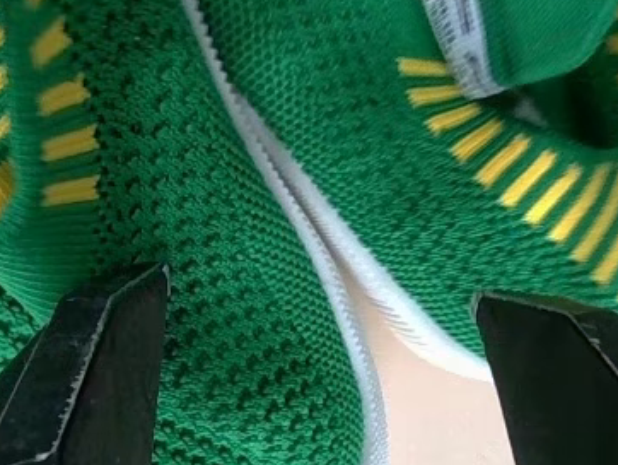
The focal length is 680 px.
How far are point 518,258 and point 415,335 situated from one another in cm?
2.6

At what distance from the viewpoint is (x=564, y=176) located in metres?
0.141

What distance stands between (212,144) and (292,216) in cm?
2.3

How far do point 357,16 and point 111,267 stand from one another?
0.070 metres

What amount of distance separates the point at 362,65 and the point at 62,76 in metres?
0.063

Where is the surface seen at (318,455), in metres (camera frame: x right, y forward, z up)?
(0.002, 0.118, -0.040)

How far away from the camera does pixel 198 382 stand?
4.26 inches

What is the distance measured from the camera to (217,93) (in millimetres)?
116

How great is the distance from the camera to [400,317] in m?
0.142

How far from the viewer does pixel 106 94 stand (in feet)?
0.317

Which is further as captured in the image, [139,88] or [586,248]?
[586,248]

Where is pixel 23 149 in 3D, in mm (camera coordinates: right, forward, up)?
(-37, 86, 11)

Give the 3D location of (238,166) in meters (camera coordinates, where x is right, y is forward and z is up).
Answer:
(-0.012, 0.116, 0.011)

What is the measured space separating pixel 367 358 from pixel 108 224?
5.9cm

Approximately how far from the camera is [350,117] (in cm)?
13.4

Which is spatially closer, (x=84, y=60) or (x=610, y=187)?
(x=84, y=60)

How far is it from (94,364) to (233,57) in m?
0.073

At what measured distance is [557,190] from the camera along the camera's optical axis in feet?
0.461

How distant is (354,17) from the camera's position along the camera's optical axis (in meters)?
0.133

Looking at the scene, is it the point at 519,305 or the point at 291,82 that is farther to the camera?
the point at 291,82

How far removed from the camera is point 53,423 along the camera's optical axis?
0.060 metres
